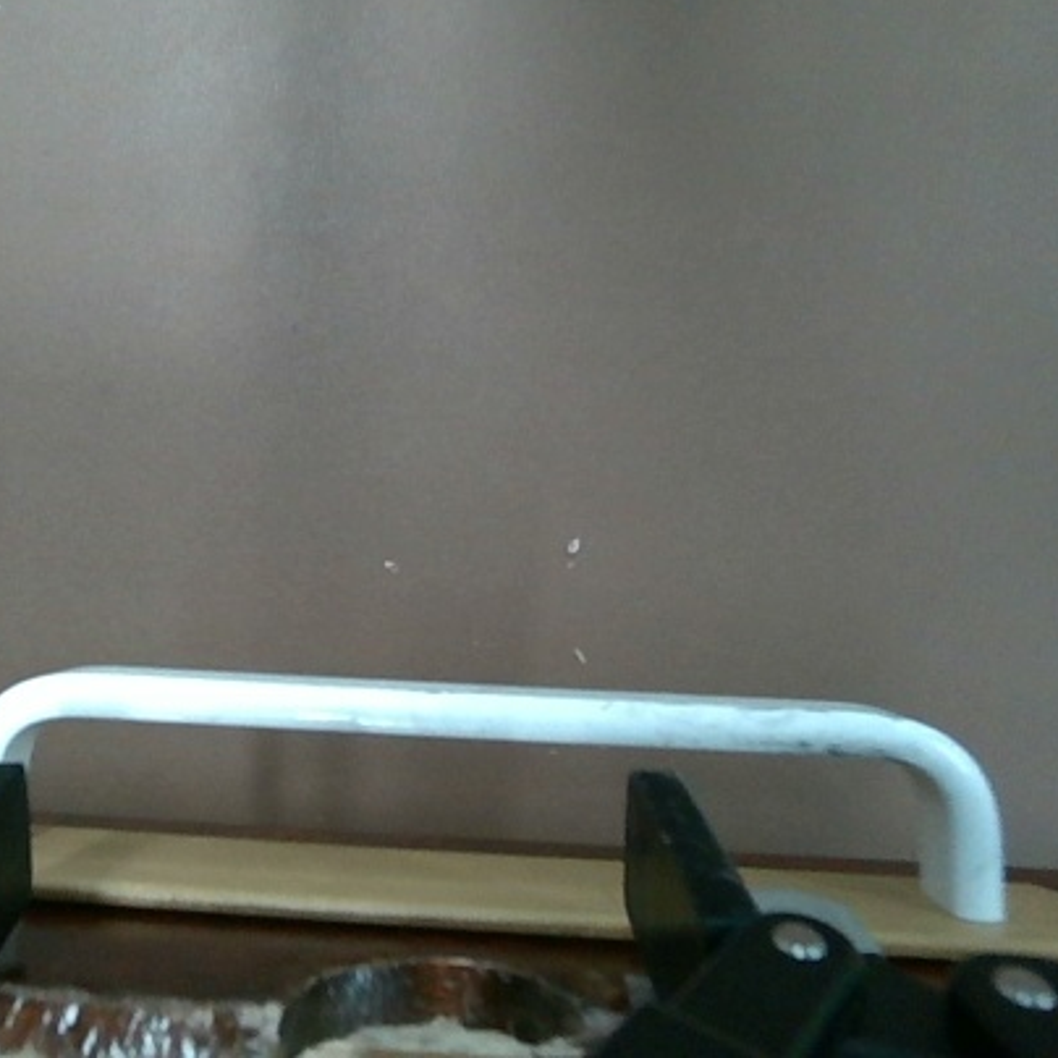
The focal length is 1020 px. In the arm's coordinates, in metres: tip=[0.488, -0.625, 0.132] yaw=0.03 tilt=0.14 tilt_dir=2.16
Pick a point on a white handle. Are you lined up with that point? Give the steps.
White handle: at (962, 849)
Spot straight below the gripper: (392, 661)
Offset right in the image ≈ 0.108 m
Offset up in the image ≈ -0.010 m
Image right, in the arm's axes = (cos(yaw), sin(yaw)) = (cos(0.03), sin(0.03)) = (1.000, 0.030)
Image up, in the arm's axes = (-sin(yaw), cos(yaw)) = (-0.030, 1.000)
Move = offset right · image right + offset up · image up = 0.108 · (1.000, 0.030) + (-0.010) · (-0.030, 1.000) = (0.108, -0.007) m
New position = tip + move = (0.488, -0.625) + (0.108, -0.007) = (0.596, -0.632) m
Length of the move = √(0.108² + (-0.007)²) = 0.108 m
Lined up (within 0.02 m)? 0.108 ≥ 0.02, so no
